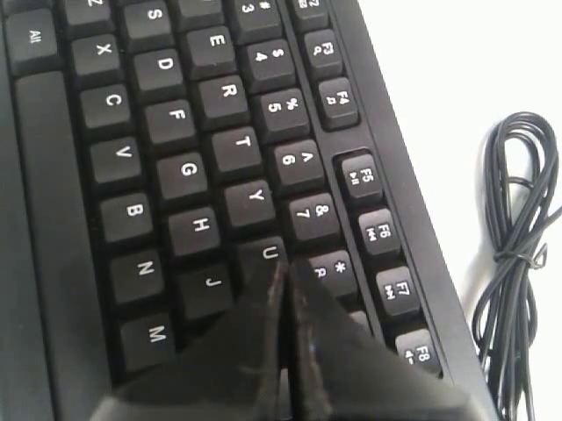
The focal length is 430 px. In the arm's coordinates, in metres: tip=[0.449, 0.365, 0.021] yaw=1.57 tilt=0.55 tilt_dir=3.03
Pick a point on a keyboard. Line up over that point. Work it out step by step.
Keyboard: pixel (190, 142)
Spot straight below the gripper: (282, 311)
Gap right in the image ≈ -0.031 m
Gap up in the image ≈ 0.053 m
Image right, in the arm's axes = (cos(yaw), sin(yaw)) = (cos(1.57), sin(1.57)) = (0.001, 1.000)
Image up, in the arm's axes = (-sin(yaw), cos(yaw)) = (-1.000, 0.001)
Move = gap right × image right + gap up × image up = -0.031 × (0.001, 1.000) + 0.053 × (-1.000, 0.001) = (-0.053, -0.031) m
Target = tip + move = (0.449, 0.365) + (-0.053, -0.031) = (0.396, 0.334) m
Length of the move = √((-0.053)² + (-0.031)²) = 0.061 m
Lined up already (within 0.02 m)? 0.061 ≥ 0.02, so no
